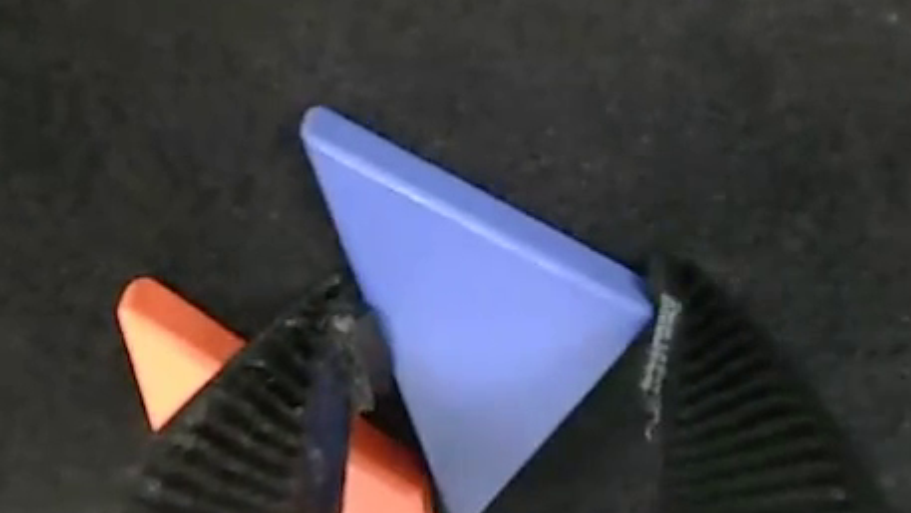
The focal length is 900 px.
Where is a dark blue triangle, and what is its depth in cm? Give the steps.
Pixel: (505, 318)
Opposite edges: (381, 321), (581, 243)
Apparent size = sqrt((581 - 381)**2 + (321 - 243)**2) = 215 px
Physical size ~ 2.8 cm
Depth = focal length * physical size / apparent size = 900 * 2.8 / 215 = 11.7 cm
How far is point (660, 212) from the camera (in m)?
0.115
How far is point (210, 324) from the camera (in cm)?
12.2
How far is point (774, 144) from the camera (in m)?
0.111
